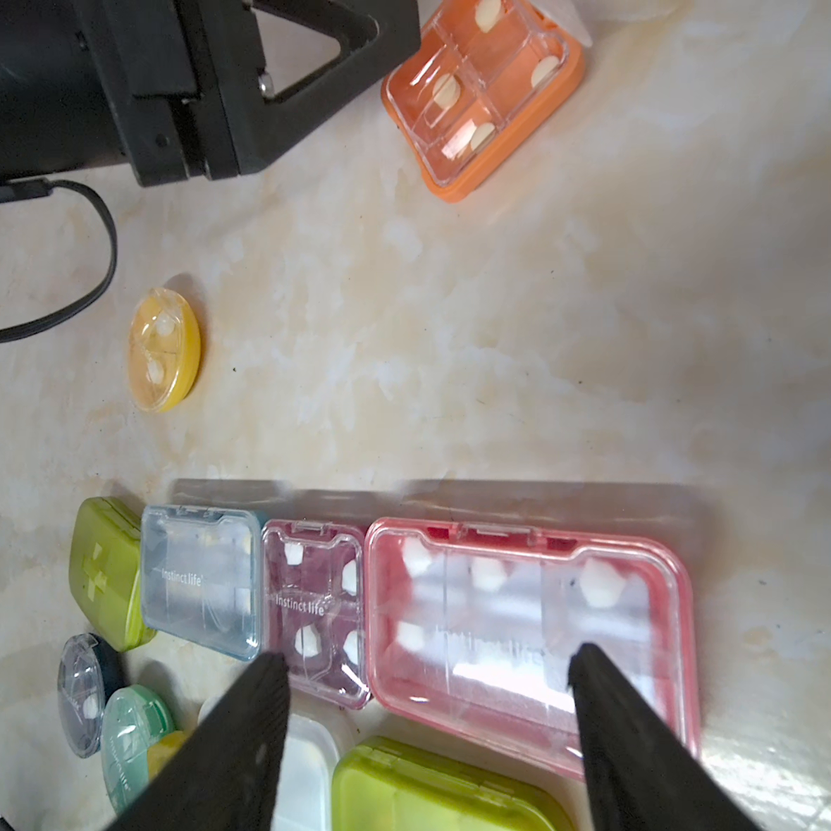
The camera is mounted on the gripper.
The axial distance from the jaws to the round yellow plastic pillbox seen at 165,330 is 0.23 m.
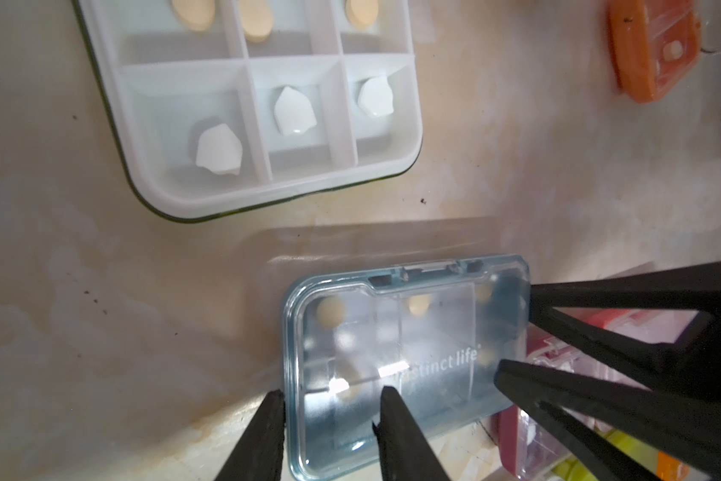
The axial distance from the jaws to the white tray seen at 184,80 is 0.02 m.
